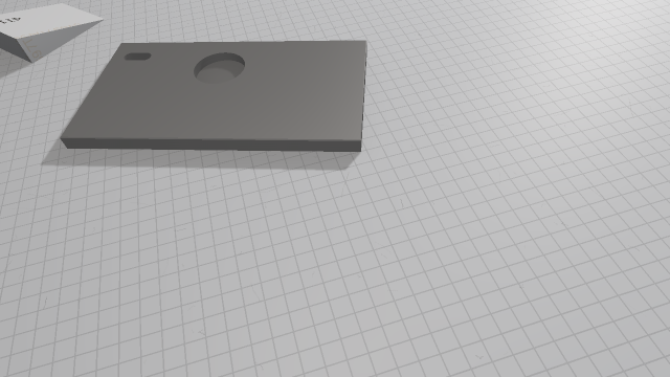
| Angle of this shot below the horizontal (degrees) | 50° |
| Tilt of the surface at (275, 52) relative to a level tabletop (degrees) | 0° |
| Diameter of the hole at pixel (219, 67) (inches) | 1.2 inches |
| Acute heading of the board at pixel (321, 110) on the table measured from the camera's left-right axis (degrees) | 4° |
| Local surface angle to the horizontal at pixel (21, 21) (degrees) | 17° |
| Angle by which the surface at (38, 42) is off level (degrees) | 90° |
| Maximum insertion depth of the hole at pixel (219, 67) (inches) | 0.2 inches |
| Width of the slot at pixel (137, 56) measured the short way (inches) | 0.3 inches |
